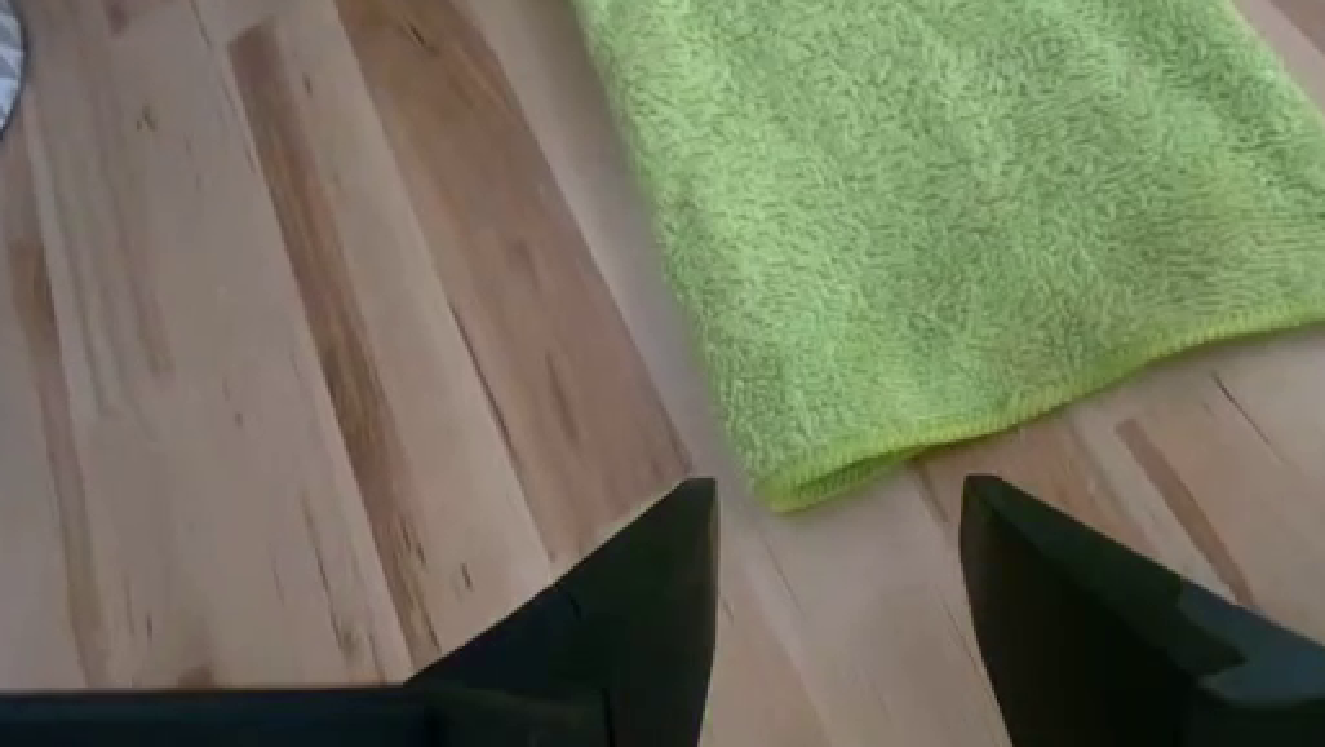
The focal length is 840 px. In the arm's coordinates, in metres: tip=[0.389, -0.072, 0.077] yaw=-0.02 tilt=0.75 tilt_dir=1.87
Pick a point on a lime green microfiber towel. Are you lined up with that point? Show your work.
Lime green microfiber towel: pixel (1003, 182)
Where the gripper would land if lowered straight down: (923, 580)
Error right in the image ≈ 0.027 m
Error up in the image ≈ 0.097 m
Image right, in the arm's axes = (cos(yaw), sin(yaw)) = (cos(-0.02), sin(-0.02)) = (1.000, -0.020)
Image up, in the arm's axes = (-sin(yaw), cos(yaw)) = (0.020, 1.000)
Move = error right * image right + error up * image up = 0.027 * (1.000, -0.020) + 0.097 * (0.020, 1.000) = (0.029, 0.096) m
New position = tip + move = (0.389, -0.072) + (0.029, 0.096) = (0.418, 0.024) m
Length of the move = sqrt(0.029^2 + 0.096^2) = 0.100 m
Lined up (within 0.02 m)? 0.100 >= 0.02, so no
